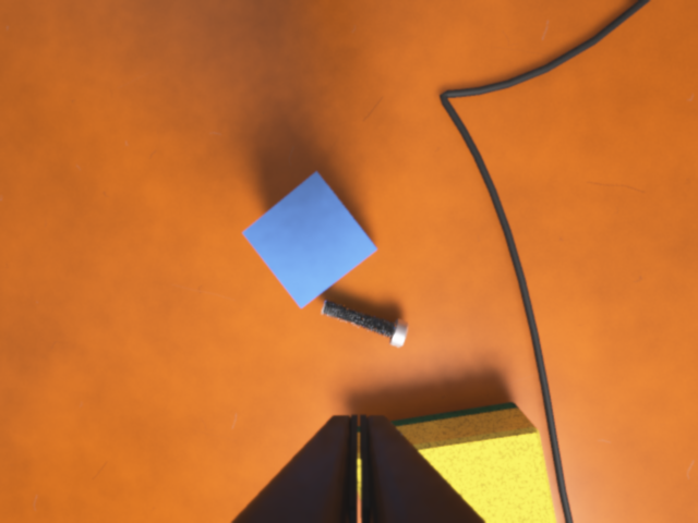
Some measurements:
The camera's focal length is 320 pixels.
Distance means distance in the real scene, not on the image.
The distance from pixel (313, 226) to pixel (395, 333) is 8 centimetres.
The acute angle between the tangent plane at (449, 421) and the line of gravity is 2 degrees.
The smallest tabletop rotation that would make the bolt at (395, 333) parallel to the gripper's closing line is 19 degrees.
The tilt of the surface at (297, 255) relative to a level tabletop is 0 degrees.
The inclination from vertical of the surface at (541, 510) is 90 degrees.
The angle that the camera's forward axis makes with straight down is 6 degrees.
